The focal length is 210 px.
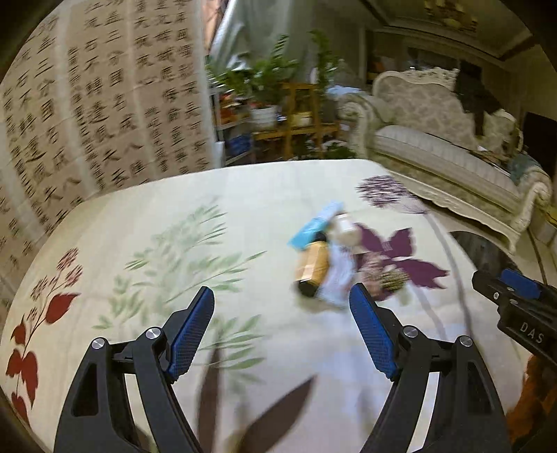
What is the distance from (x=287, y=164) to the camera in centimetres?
40.7

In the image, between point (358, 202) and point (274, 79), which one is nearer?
point (358, 202)

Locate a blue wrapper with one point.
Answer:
[313, 227]

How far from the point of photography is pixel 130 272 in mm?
207

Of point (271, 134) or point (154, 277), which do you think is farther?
point (271, 134)

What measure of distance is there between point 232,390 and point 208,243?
0.167 metres

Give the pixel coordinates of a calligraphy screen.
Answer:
(87, 105)

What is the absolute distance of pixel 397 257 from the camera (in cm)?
21.4

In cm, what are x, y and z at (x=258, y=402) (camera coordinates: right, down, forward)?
(-1.6, 11.9, 11.6)

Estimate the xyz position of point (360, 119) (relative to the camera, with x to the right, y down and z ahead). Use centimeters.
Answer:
(58.4, -84.8, 134.3)

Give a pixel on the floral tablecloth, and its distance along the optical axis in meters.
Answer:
[174,244], 0.244 meters

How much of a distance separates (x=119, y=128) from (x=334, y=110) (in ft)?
3.934

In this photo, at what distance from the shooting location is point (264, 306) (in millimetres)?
180

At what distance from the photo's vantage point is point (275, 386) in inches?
4.96

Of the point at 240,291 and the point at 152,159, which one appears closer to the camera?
the point at 240,291

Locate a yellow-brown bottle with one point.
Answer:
(312, 267)

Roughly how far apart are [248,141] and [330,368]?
148.3 centimetres

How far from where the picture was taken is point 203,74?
0.729 m

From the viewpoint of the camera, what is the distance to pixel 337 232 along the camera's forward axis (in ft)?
0.744

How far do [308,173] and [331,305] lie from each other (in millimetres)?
263

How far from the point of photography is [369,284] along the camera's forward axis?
0.567 feet
